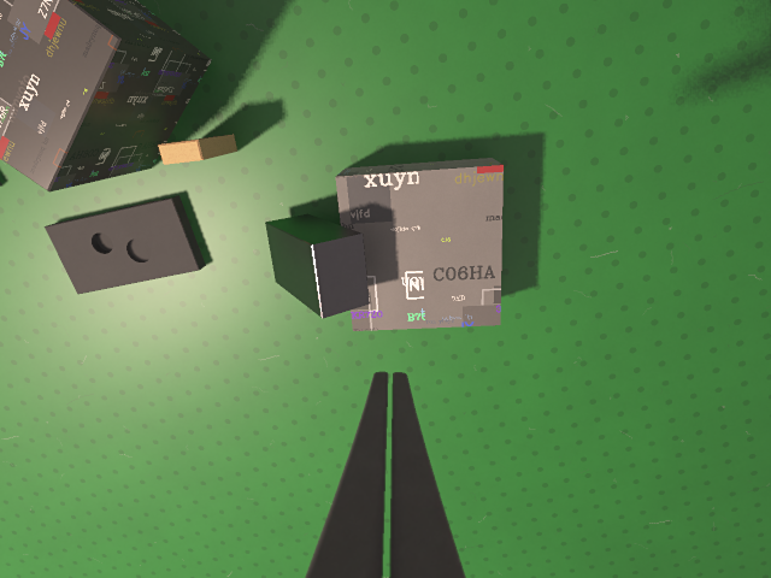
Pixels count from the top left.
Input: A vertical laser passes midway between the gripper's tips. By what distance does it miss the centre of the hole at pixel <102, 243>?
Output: 8 in
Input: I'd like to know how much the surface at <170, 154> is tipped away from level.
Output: 0°
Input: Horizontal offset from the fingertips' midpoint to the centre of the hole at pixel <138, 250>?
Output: 7 in
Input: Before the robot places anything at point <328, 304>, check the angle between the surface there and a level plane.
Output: 35°
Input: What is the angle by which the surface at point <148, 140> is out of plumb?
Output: 0°
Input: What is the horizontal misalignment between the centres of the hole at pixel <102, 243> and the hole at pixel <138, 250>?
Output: 1 in
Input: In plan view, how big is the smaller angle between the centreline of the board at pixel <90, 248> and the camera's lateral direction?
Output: 12°
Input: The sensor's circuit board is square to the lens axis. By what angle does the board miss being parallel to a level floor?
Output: 22°
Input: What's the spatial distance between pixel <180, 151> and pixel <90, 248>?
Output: 5 in
